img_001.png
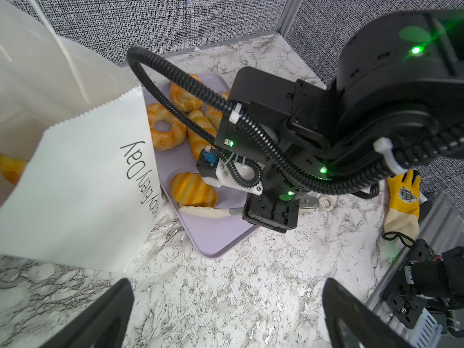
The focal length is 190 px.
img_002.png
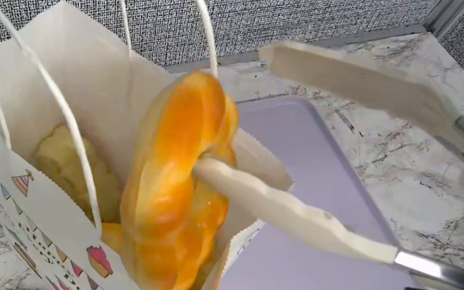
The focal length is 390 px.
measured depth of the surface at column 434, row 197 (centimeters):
66
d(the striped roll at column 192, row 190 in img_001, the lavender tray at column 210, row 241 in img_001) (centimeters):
9
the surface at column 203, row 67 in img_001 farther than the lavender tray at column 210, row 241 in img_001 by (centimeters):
19
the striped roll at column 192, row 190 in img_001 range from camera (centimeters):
35
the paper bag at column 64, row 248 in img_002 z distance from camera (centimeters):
24
